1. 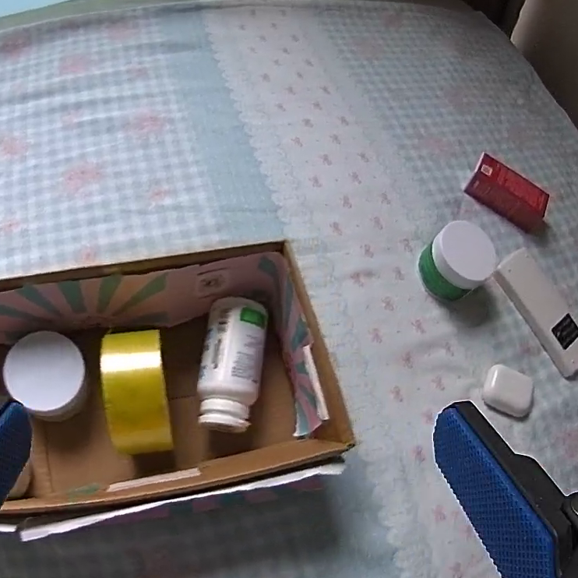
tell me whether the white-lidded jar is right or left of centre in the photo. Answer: left
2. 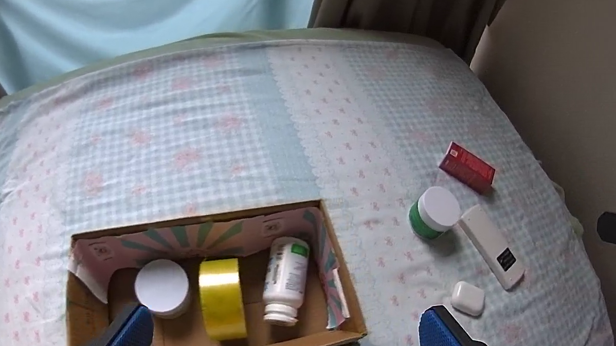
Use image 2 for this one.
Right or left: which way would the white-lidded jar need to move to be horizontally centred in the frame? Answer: right
